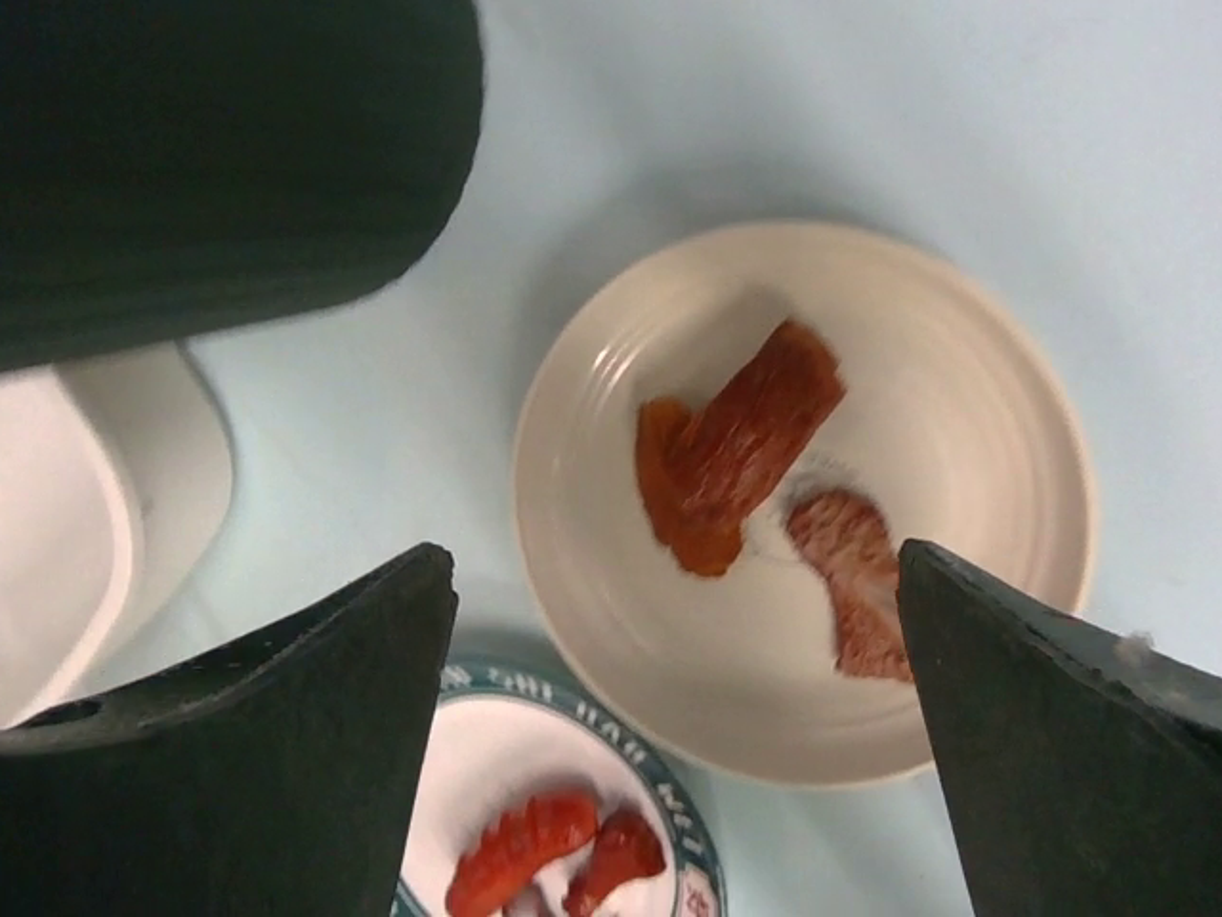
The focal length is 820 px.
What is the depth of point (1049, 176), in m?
0.252
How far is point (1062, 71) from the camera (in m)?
0.245
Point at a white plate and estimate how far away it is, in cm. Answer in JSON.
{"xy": [701, 654], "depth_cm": 31.9}
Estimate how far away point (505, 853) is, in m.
0.343
